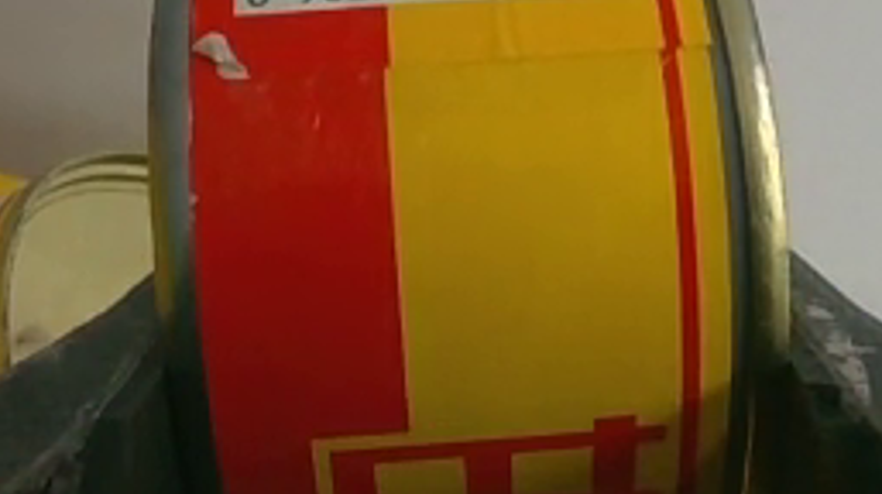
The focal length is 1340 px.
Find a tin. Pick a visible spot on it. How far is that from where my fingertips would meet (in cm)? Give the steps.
Where the fingertips would meet: at (483, 236), depth ≈ 14.9 cm
Tin: at (465, 159), depth ≈ 10.1 cm
Forward = object depth - fingertip depth = 10.1 - 14.9 = -4.8 cm
Right of the fingertips ≈ -0.1 cm
Down from the fingertips ≈ -1.2 cm
Straight-line distance = sqrt(forward^2 + right^2 + down^2) = sqrt((-4.8)^2 + (-0.1)^2 + (-1.2)^2) = 4.9 cm
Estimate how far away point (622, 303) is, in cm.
10.1
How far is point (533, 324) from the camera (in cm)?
10.0
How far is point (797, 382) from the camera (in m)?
0.096
